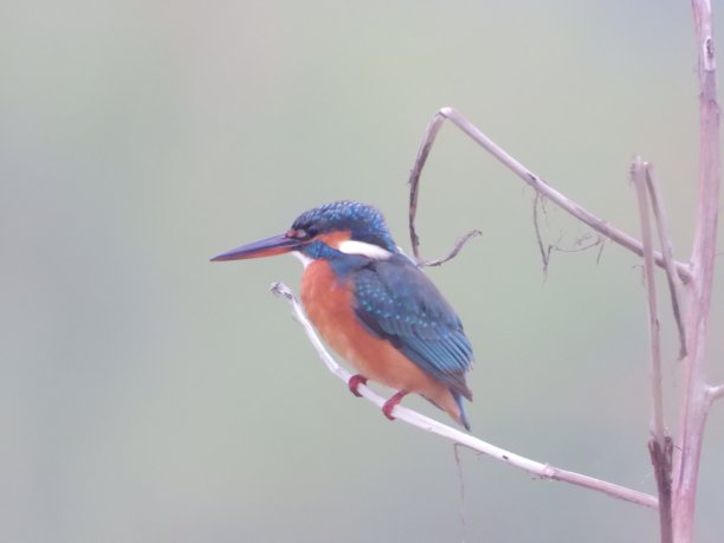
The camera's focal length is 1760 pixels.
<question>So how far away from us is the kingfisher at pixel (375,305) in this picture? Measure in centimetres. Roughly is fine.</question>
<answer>approximately 85 cm</answer>
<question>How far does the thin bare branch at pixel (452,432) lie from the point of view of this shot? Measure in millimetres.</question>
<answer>approximately 635 mm</answer>
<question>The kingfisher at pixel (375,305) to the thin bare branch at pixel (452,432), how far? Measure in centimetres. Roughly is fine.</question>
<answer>approximately 22 cm</answer>
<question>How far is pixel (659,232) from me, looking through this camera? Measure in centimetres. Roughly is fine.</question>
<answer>approximately 56 cm</answer>
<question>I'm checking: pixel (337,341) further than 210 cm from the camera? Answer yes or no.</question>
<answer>no</answer>
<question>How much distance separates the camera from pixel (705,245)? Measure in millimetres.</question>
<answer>approximately 569 mm</answer>
